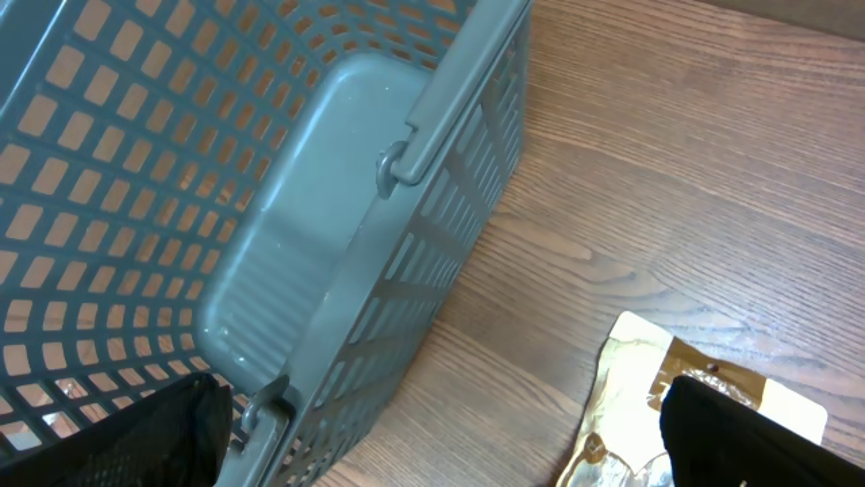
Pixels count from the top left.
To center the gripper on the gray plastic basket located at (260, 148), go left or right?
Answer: Easy: left.
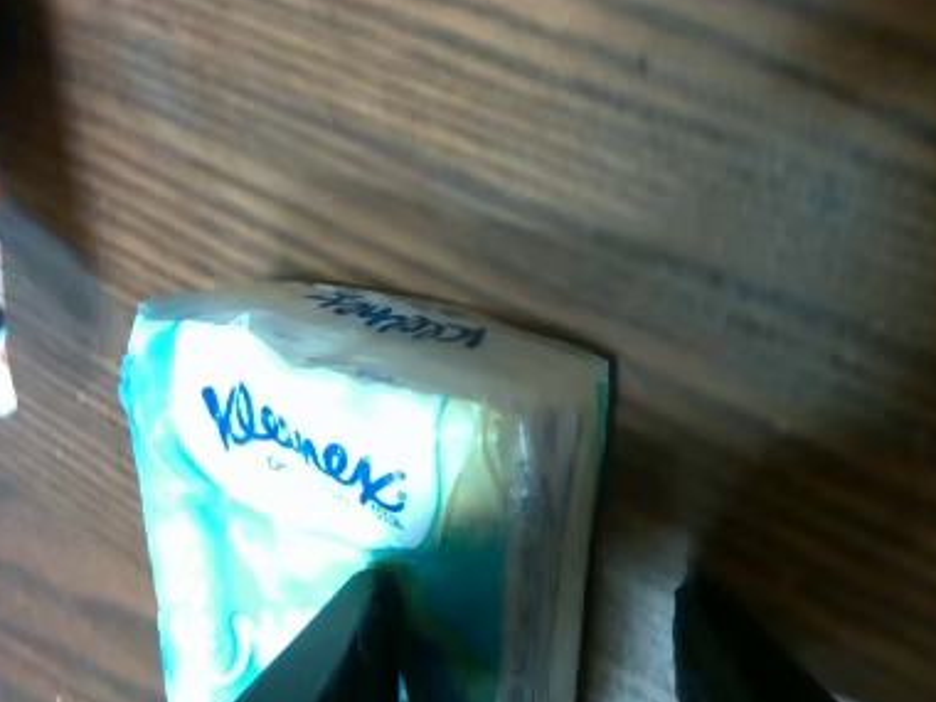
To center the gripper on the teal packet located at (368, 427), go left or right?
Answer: Easy: left.
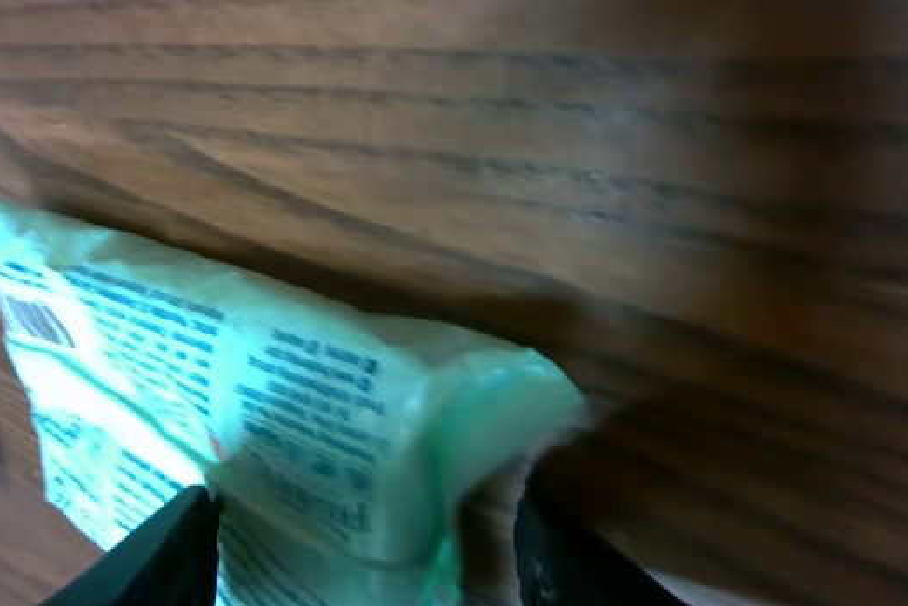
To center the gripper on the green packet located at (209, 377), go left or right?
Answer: Easy: left.
